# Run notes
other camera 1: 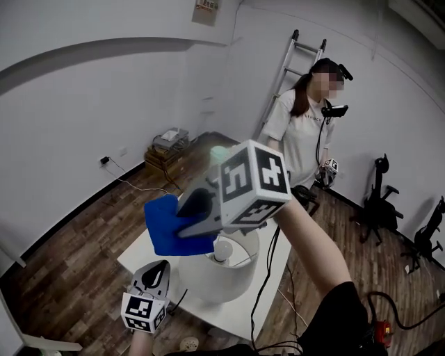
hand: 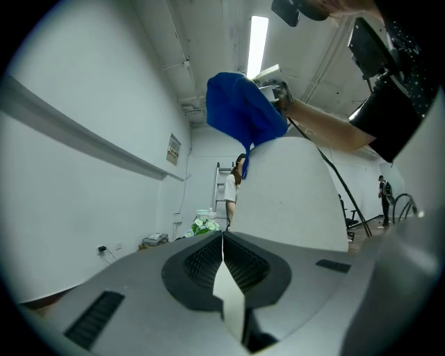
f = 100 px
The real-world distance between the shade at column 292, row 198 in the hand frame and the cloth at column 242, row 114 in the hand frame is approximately 12.6cm.
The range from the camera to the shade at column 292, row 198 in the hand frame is 10.4cm.
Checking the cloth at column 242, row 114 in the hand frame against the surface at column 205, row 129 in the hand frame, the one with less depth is the cloth at column 242, row 114 in the hand frame.
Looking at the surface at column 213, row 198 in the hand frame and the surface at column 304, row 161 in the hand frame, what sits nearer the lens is the surface at column 304, row 161 in the hand frame.
